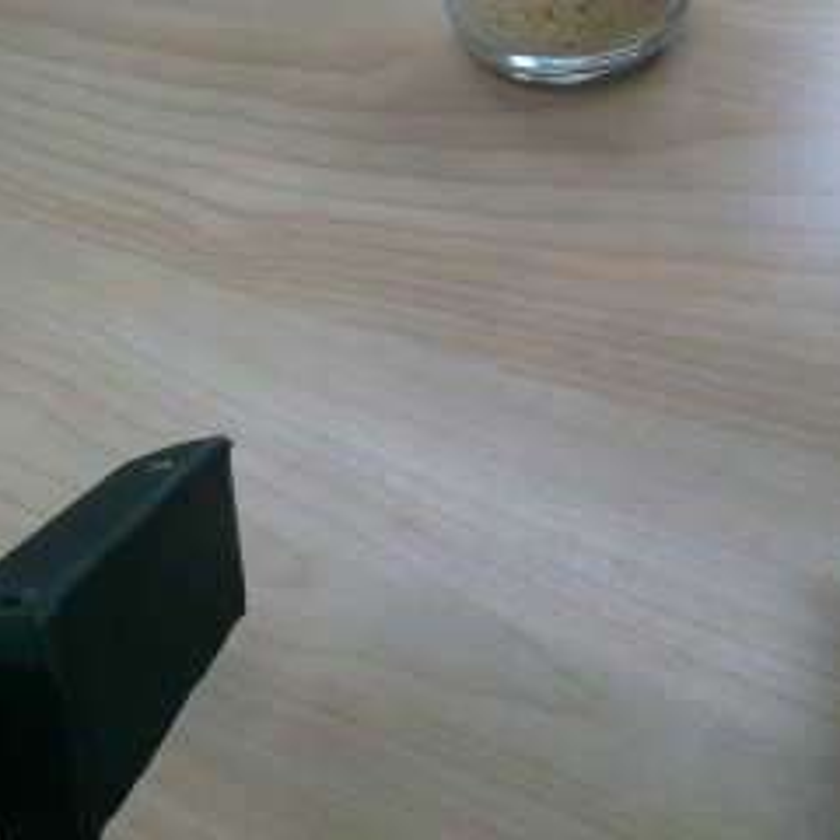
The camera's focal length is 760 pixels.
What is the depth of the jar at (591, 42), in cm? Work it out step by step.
Physical size ~ 4.5 cm
Edges: (467, 42), (663, 42)
Size in the image = 663 - 467 = 196 px
Depth = focal length * physical size / size in the image = 760 * 4.5 / 196 = 17.4 cm
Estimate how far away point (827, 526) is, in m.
0.118
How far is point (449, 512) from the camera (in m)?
0.125
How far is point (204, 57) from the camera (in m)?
0.203
